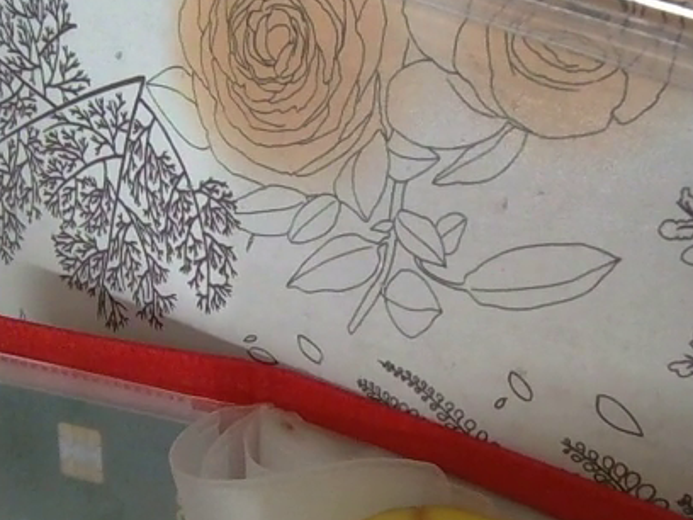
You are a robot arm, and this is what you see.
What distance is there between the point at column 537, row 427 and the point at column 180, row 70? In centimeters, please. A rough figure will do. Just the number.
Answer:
8
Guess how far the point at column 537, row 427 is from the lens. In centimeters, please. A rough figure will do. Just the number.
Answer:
9
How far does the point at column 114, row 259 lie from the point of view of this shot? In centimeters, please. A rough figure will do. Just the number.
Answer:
13
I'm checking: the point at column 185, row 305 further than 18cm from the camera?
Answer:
no
